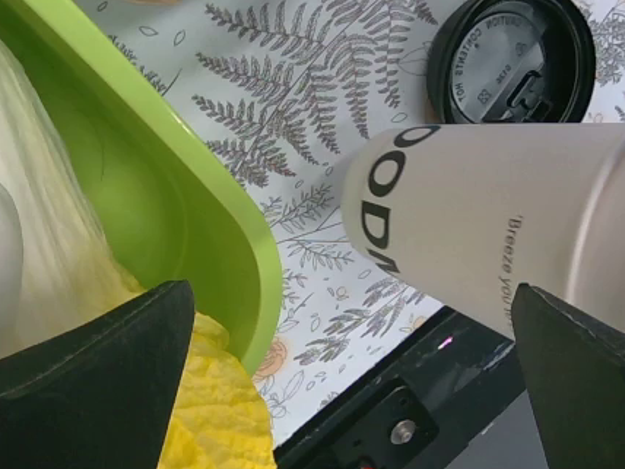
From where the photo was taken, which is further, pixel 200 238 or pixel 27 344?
pixel 200 238

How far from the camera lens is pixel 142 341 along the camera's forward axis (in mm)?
119

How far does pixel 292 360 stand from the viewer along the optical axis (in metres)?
0.33

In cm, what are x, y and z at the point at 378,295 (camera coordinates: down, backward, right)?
(3.6, -33.7, 3.9)

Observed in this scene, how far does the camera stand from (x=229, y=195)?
18.7 centimetres

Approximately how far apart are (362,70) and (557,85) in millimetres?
112

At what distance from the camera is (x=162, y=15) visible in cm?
23.2

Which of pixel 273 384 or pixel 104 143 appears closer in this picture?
pixel 104 143

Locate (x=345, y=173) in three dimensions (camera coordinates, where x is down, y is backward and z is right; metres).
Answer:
(-0.032, -0.294, 0.017)

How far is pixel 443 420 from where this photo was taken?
41.0 centimetres

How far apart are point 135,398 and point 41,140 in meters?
0.10

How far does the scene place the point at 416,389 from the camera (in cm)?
38.9

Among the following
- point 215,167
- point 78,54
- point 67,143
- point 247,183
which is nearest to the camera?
point 78,54

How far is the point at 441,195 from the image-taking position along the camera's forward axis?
0.19 meters

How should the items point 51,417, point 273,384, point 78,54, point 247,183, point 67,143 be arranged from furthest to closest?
point 273,384, point 247,183, point 67,143, point 78,54, point 51,417

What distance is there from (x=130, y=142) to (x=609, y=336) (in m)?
0.19

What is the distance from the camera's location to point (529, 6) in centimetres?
28.1

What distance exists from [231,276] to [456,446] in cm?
28.9

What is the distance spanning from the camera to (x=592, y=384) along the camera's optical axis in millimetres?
96

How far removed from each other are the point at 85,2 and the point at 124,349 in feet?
0.53

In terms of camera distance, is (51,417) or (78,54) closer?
(51,417)

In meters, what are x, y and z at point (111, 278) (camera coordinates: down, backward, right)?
(0.015, -0.198, -0.067)
